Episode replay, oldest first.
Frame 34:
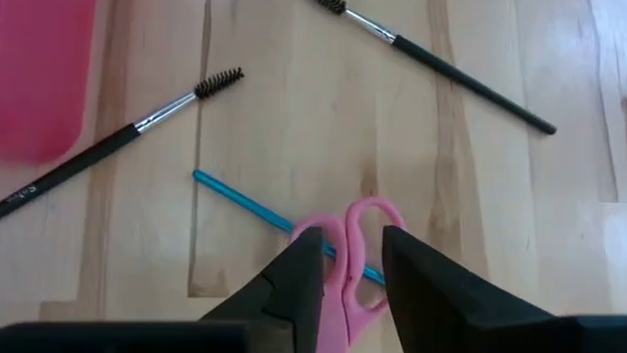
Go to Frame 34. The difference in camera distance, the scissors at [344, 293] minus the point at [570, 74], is -51 millimetres.
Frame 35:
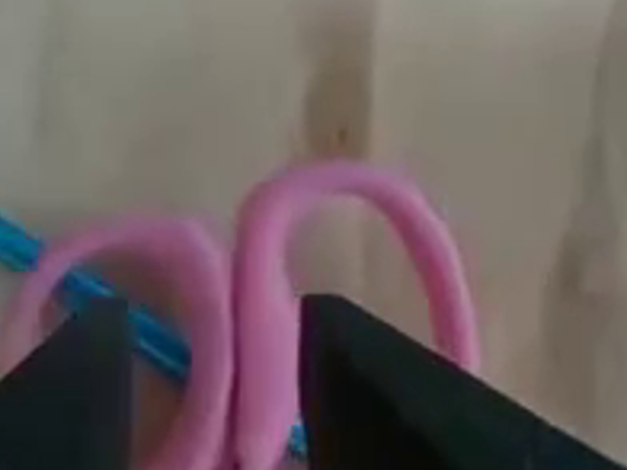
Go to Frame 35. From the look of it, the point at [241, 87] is 137 millimetres from the camera.
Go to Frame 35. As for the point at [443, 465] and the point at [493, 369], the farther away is the point at [493, 369].
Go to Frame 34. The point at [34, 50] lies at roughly 169 millimetres from the camera.
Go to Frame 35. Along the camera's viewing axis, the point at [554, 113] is 149 millimetres out.
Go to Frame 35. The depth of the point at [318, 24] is 140 millimetres.
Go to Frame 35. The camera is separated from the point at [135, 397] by 129 millimetres.
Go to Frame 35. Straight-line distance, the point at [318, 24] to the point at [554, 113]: 35 millimetres.
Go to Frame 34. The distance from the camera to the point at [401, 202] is 184 millimetres.
